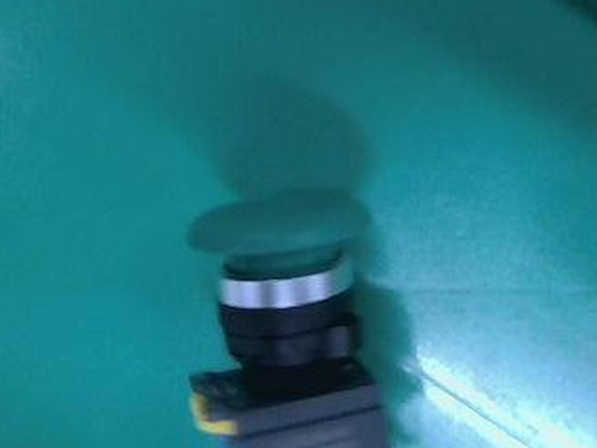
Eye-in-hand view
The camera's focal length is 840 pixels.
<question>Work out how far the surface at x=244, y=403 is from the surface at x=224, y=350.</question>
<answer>roughly 0.029 m</answer>
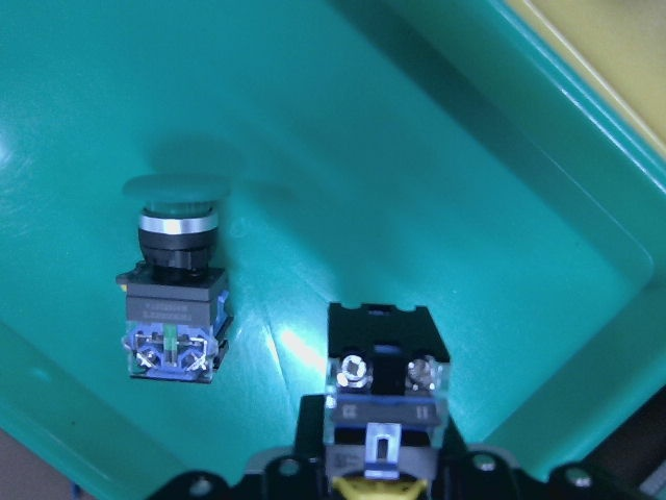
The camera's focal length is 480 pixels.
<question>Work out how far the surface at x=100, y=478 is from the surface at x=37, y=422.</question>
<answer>roughly 0.036 m</answer>
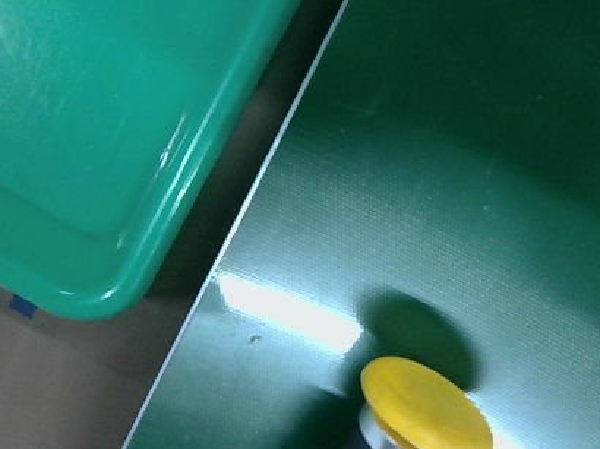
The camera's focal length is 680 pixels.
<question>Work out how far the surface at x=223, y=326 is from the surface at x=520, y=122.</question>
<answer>roughly 0.097 m</answer>
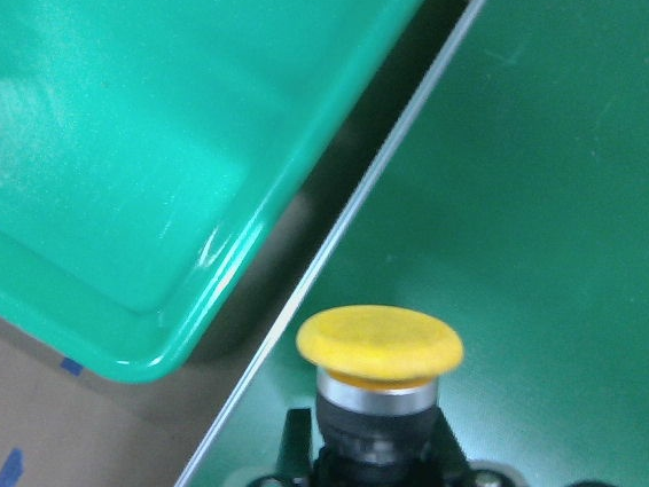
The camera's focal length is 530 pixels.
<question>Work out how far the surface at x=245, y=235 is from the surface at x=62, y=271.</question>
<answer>roughly 0.092 m</answer>
